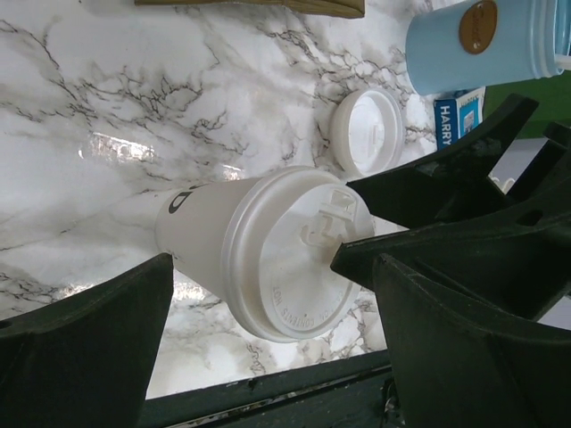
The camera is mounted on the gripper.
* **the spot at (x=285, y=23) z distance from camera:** 301 millimetres
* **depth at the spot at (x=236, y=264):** 144 millimetres
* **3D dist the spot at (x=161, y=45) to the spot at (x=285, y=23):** 122 millimetres
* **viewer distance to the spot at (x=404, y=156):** 472 millimetres
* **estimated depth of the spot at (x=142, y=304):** 116 millimetres
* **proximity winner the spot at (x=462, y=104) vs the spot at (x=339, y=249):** the spot at (x=339, y=249)
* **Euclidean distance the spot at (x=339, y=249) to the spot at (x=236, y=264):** 50 millimetres
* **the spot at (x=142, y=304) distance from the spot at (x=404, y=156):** 427 millimetres
